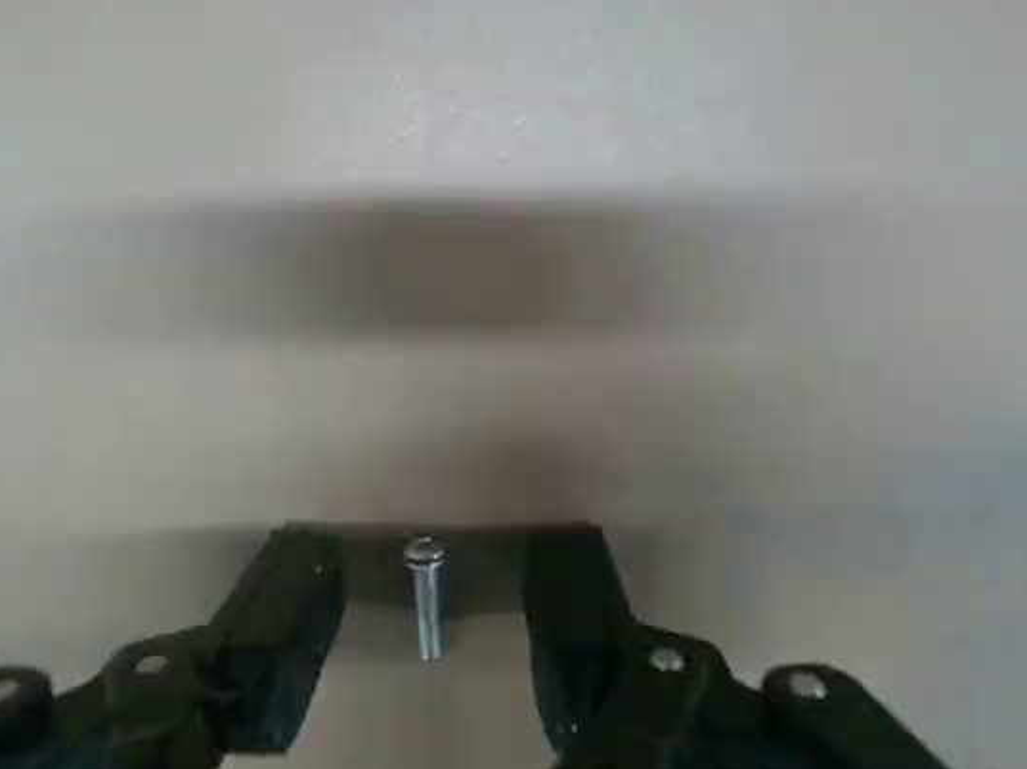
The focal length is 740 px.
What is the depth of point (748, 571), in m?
0.163
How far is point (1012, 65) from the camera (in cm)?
14.6
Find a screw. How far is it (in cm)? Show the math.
Location: (425, 597)
Opposite edges: (424, 534), (424, 660)
Apparent size = 660 - 534 = 126 px
Real size ≈ 2.9 cm
Distance from the camera = focal length × real size / apparent size = 740 × 2.9 / 126 = 17.0 cm
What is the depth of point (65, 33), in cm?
14.8
